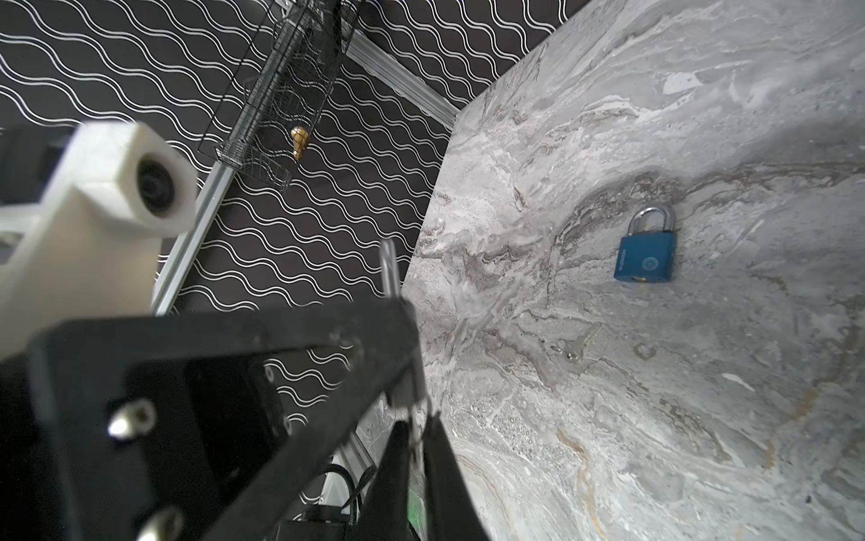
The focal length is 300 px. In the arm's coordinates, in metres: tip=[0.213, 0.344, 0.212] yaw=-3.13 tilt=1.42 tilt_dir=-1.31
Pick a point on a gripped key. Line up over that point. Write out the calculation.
Gripped key: pixel (410, 402)
Spot straight below the gripper: (414, 435)
Offset right in the picture ~ 0.016 m
Offset up in the picture ~ 0.001 m
Picture right, in the arm's axes = (cos(yaw), sin(yaw)) = (cos(-3.13), sin(-3.13)) = (-1.000, -0.012)
Picture up, in the arm's axes = (-sin(yaw), cos(yaw)) = (0.012, -1.000)
Move = offset right * picture right + offset up * picture up = 0.016 * (-1.000, -0.012) + 0.001 * (0.012, -1.000) = (-0.016, -0.001) m
Goal = tip + move = (0.213, 0.344) + (-0.016, -0.001) = (0.197, 0.343) m
Distance to move = sqrt((-0.016)**2 + (-0.001)**2) = 0.016 m
Already lined up (within 0.02 m)? 0.016 < 0.02, so yes
